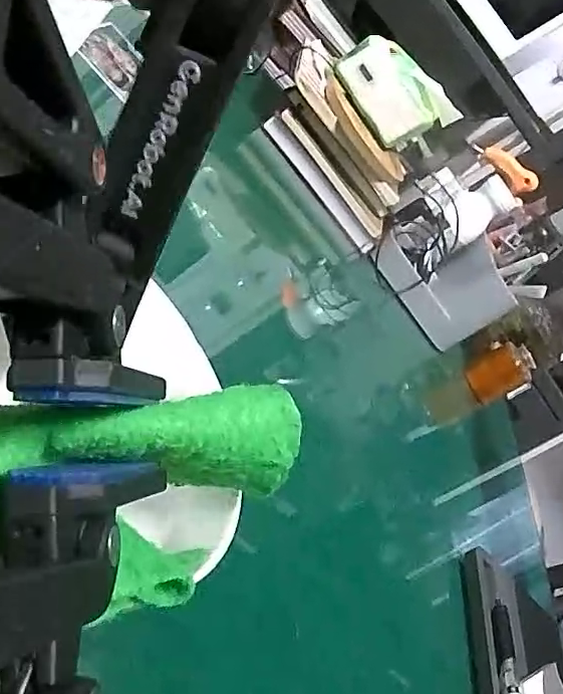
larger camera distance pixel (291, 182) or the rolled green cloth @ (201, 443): pixel (291, 182)
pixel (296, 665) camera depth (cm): 26.3
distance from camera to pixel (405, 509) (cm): 43.1
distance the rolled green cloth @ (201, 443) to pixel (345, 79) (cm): 57.7
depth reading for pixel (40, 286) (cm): 7.9
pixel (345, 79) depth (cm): 64.6
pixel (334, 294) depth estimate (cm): 53.4
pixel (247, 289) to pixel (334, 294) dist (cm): 13.0
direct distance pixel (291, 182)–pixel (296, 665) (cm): 42.2
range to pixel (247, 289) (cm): 41.6
